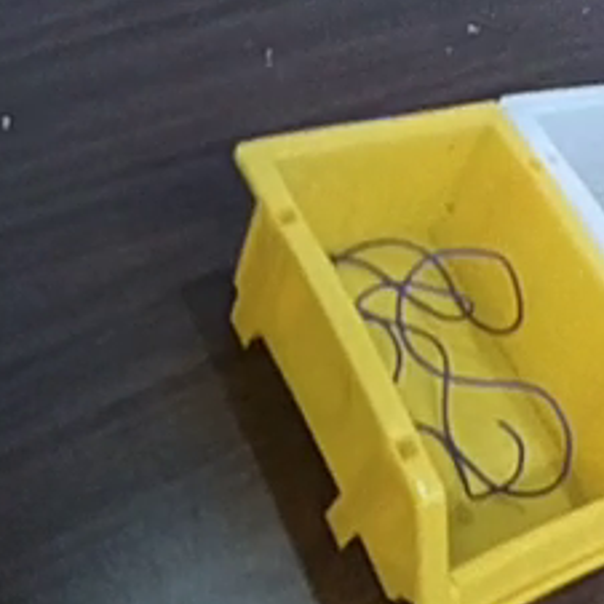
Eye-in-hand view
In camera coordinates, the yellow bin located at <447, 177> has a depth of 14.0 inches.
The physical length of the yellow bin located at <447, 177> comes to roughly 7.2 inches.
